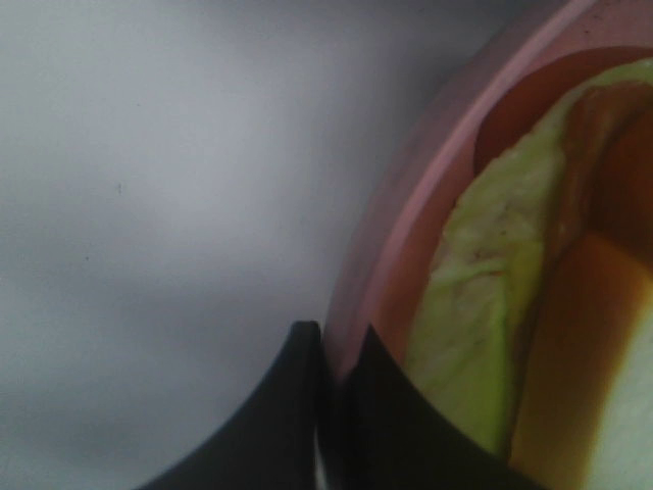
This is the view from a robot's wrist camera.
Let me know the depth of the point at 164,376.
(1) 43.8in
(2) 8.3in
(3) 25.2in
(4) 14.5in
2
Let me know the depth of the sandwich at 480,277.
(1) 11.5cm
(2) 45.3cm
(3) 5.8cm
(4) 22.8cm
1
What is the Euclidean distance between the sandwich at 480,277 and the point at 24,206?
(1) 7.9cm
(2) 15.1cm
2
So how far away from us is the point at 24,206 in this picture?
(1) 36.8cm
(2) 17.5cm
2
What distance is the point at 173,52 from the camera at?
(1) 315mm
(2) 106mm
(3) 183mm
3
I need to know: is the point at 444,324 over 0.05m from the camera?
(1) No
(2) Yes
2
